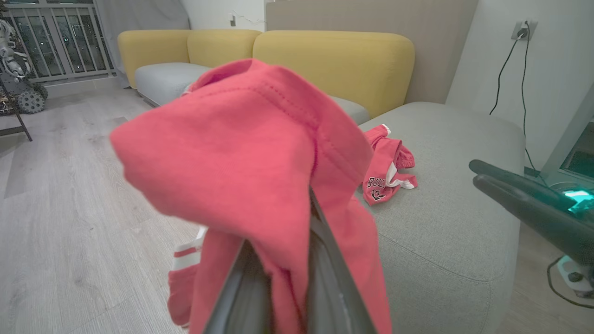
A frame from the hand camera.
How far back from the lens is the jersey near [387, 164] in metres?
0.48

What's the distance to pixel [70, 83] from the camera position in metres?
2.60

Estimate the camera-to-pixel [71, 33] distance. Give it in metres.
2.57

